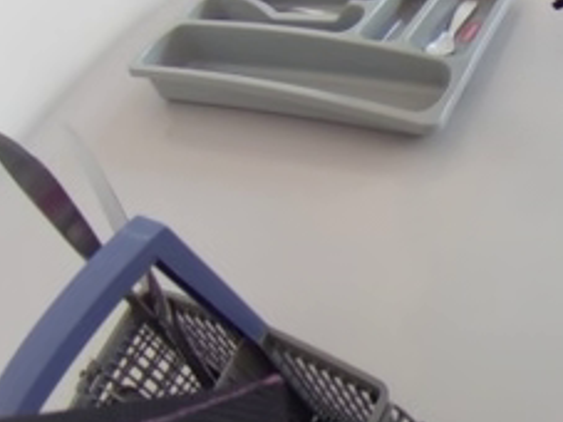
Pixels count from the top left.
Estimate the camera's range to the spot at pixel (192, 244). That's 47.5 centimetres.
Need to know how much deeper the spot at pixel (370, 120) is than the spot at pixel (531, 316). 13.3 centimetres more distance.
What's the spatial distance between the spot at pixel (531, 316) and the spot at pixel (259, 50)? Straight line: 39.9 centimetres.
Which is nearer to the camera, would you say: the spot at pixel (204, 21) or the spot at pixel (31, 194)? The spot at pixel (31, 194) sits closer.
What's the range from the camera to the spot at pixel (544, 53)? The spot at pixel (544, 53) sits about 49.8 centimetres away.
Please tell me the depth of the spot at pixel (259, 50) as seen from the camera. Estimated at 59.1 centimetres.
